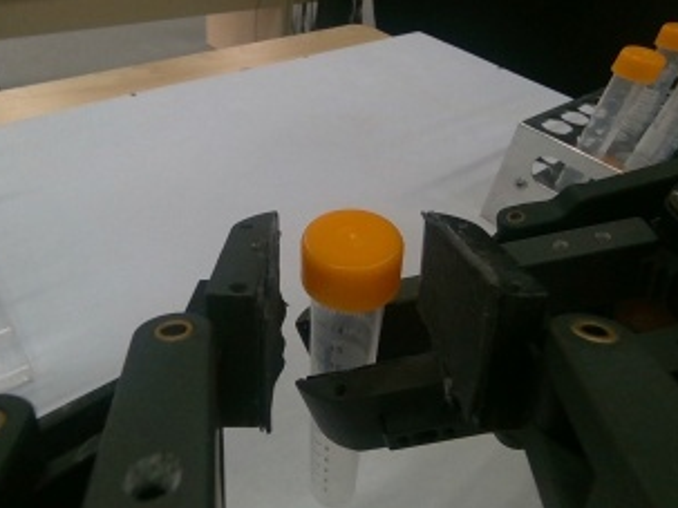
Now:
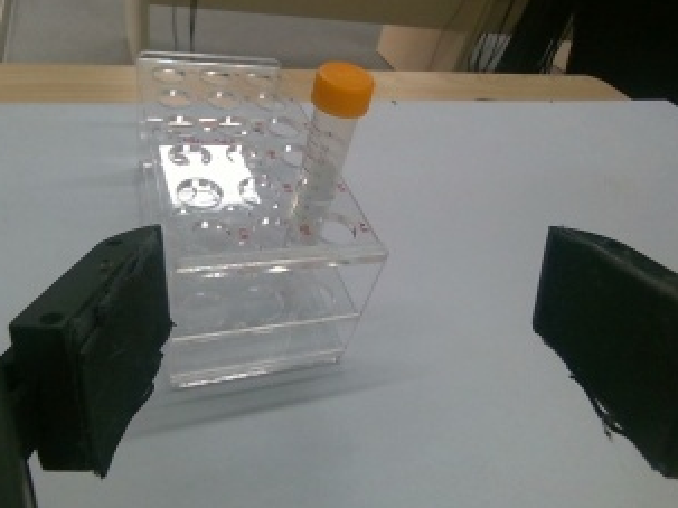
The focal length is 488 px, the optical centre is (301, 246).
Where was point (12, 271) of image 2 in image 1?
out of view
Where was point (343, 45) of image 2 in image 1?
[171, 45]
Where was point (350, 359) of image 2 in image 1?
[46, 372]
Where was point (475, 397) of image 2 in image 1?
hidden
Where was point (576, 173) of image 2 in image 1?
[322, 119]
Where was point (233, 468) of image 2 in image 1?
out of view
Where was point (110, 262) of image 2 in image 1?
on the gripper
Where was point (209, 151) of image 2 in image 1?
out of view
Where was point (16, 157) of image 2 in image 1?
out of view
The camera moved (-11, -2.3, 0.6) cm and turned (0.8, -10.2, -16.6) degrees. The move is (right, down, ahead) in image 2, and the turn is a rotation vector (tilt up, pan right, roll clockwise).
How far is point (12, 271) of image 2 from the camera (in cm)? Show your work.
Same point in image 1: out of view, so can't triangulate
Depth ≈ 22.8 cm
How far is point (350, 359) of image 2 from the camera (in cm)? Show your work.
Same point in image 1: (46, 372)
Lens distortion: small
Without the rotation = (46, 372) rotated by (-0.8, 10.2, 16.6) degrees = (123, 309)
Shift in x = 123 - 350 = -227 px
Pixels from centre = 123 - 301 = -178 px
Depth = (focal length * move right - pixels from centre * move ahead) / shift = (488 * (-11) - (-178) * 0.6) / (-227) = (-5368 - (-106.8)) / (-227) = -5261.2 / (-227) = 23.2 cm
